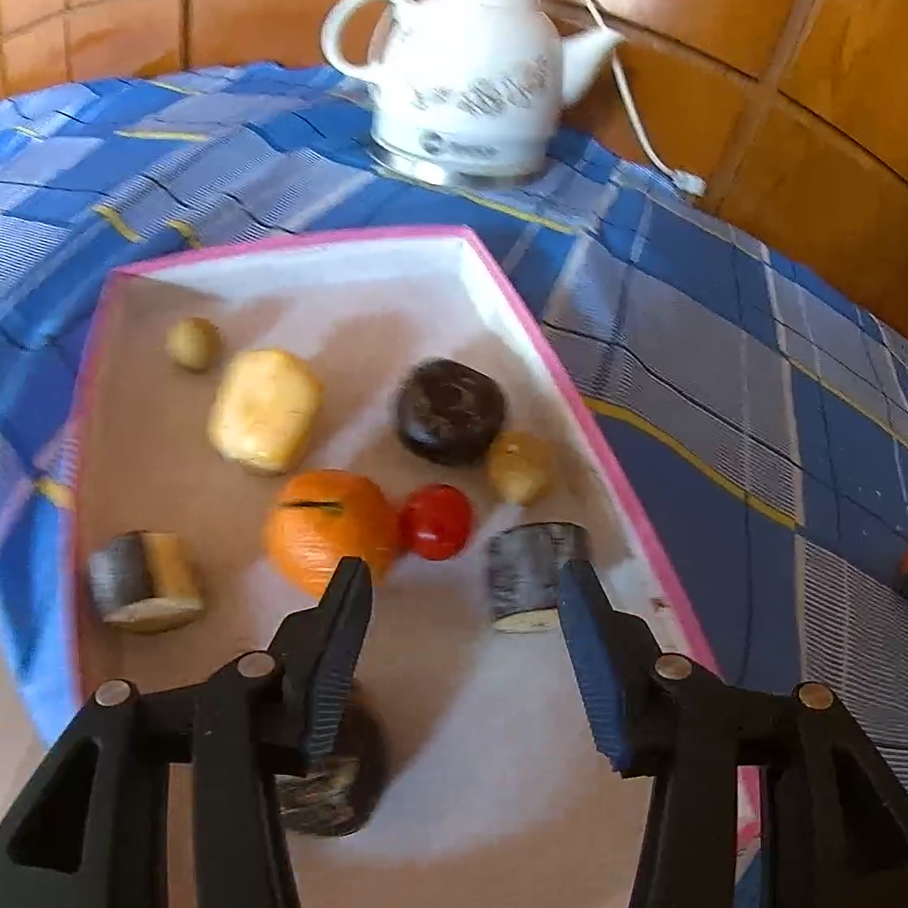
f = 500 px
Give me the width of the red fruit, please.
[a] 2.4cm
[b] 1.3cm
a

Could you tell me how far apart the white kettle @ (x=468, y=76) and the red fruit @ (x=437, y=520) really are?
[a] 138.4cm
[b] 64.8cm
[c] 14.2cm
[d] 30.4cm
d

Figure out whether the red fruit or the white kettle is nearer the camera.
[a] the white kettle
[b] the red fruit
b

